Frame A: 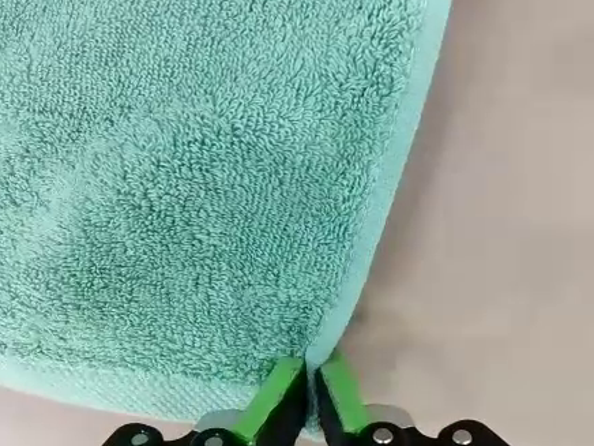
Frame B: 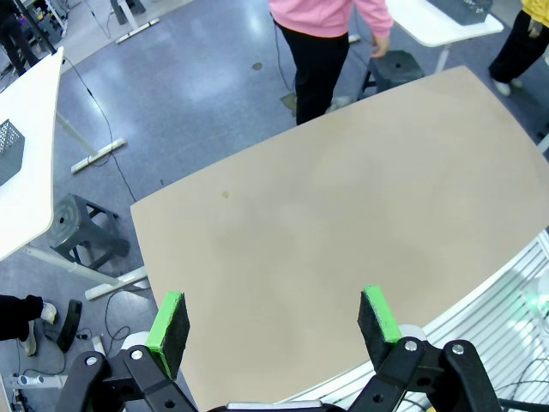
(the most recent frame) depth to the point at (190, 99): 2123 mm
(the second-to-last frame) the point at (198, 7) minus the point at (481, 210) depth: -22 mm
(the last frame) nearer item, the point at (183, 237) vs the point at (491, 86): the point at (183, 237)
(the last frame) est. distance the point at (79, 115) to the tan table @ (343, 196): 2549 mm
